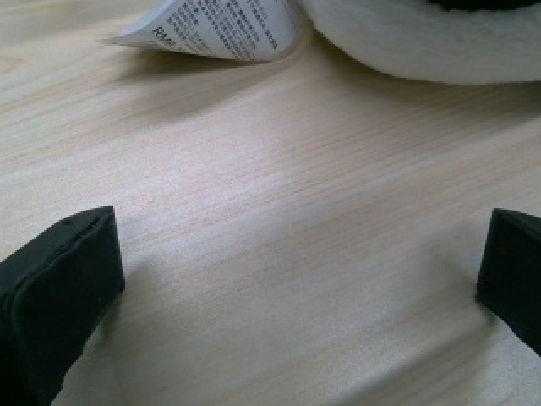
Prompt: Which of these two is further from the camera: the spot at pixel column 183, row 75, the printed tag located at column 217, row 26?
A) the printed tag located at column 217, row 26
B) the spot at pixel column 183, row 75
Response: B)

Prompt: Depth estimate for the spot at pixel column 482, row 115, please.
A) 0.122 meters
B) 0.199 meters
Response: A)

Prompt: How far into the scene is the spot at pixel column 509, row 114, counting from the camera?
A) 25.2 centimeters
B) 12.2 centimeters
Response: B)

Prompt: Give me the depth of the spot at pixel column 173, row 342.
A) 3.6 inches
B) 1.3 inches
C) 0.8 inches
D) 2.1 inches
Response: A)

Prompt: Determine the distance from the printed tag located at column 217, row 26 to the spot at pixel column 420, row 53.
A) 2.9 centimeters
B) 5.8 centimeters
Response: B)

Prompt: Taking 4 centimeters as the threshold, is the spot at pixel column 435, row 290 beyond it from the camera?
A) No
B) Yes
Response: B)

